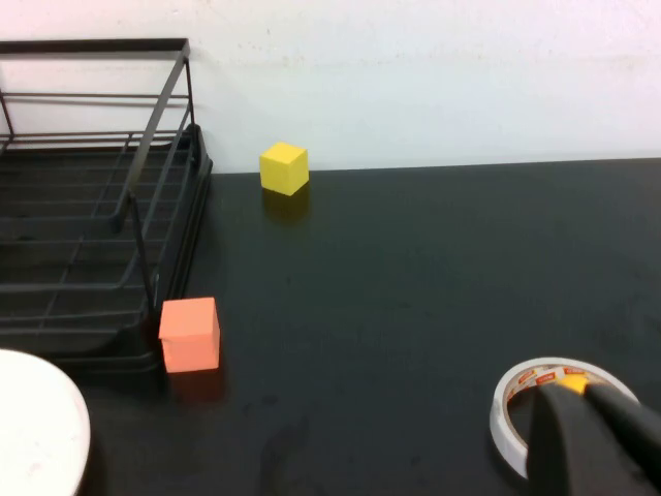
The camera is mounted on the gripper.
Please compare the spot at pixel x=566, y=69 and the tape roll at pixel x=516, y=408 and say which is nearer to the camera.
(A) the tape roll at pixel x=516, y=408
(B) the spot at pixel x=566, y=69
A
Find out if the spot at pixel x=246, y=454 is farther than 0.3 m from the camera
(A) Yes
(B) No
A
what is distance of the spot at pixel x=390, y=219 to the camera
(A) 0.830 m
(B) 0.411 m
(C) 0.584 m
C
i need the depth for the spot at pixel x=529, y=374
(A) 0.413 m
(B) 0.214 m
A
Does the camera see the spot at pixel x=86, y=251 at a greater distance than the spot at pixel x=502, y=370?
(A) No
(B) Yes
B
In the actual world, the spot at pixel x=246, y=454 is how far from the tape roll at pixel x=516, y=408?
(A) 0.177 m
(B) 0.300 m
A
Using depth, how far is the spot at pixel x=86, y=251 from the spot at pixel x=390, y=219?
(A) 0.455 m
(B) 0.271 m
B
